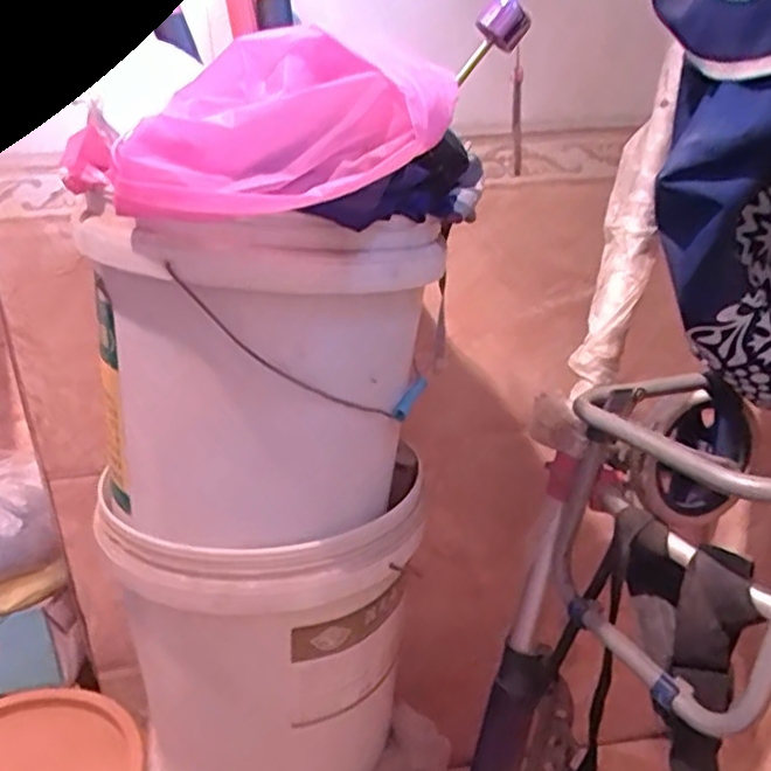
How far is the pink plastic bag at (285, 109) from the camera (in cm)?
48.1
